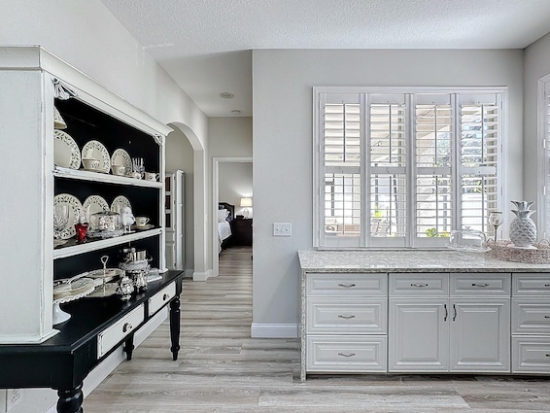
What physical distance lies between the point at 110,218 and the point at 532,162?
3.58 m

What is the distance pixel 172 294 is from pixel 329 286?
4.05ft

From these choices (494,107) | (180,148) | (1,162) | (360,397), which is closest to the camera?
(1,162)

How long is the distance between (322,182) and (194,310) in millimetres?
2248

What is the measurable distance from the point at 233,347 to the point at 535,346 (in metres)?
2.40

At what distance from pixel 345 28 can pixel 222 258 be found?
5623 millimetres

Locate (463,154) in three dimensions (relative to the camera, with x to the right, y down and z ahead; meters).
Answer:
(1.81, -0.50, 2.90)

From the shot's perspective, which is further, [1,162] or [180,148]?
[180,148]

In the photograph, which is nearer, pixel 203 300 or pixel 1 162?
pixel 1 162

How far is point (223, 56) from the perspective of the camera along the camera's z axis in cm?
313

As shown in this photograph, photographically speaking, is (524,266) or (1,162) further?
(524,266)

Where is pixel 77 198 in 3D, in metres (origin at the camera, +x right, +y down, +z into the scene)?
(-1.32, -0.05, 2.12)

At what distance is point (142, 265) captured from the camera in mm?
2262

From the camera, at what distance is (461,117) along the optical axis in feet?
9.49

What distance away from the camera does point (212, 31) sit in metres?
2.64

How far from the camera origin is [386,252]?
2922 mm

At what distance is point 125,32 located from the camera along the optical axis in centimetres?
261

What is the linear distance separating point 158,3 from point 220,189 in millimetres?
7730

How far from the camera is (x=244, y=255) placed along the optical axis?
763 centimetres

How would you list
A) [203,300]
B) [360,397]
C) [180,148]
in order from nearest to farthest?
1. [360,397]
2. [203,300]
3. [180,148]

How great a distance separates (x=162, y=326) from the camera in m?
3.41

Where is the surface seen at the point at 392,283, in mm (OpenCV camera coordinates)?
(875, 571, 2288)

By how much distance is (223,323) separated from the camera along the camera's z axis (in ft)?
11.3
